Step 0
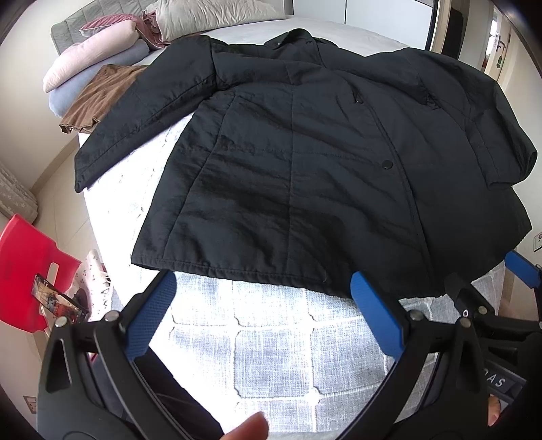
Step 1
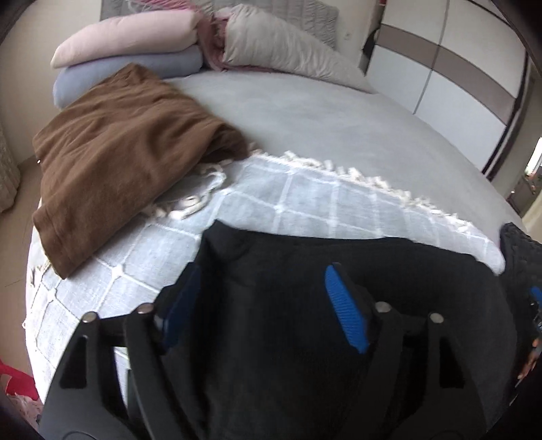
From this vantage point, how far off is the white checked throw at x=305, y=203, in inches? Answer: 10.0 inches.
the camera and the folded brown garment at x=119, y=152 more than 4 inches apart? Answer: Yep.
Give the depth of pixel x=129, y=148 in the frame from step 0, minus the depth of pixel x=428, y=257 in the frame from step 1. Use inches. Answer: 7.0 inches.
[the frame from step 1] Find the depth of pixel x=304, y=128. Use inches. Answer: 16.2 inches.
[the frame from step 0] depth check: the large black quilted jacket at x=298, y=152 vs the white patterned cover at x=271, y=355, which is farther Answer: The large black quilted jacket.
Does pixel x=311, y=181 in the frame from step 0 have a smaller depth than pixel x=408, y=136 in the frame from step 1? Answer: Yep.
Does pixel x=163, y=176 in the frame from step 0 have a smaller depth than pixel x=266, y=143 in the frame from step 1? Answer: Yep.
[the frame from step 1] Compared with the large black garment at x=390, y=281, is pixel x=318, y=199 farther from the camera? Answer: Yep.
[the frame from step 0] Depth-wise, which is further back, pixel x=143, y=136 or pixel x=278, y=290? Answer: Pixel x=143, y=136.
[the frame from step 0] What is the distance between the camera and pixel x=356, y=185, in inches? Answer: 9.8 inches.
